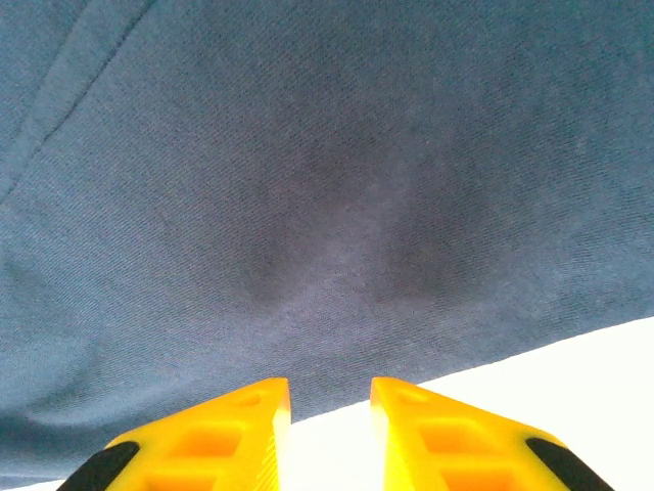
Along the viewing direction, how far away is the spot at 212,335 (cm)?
12.2 cm
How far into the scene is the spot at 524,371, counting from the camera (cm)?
11.5 cm
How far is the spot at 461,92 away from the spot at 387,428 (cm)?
6.5 cm
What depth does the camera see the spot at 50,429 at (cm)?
16.6 cm
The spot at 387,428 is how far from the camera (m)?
0.069 m
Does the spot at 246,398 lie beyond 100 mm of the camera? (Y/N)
N
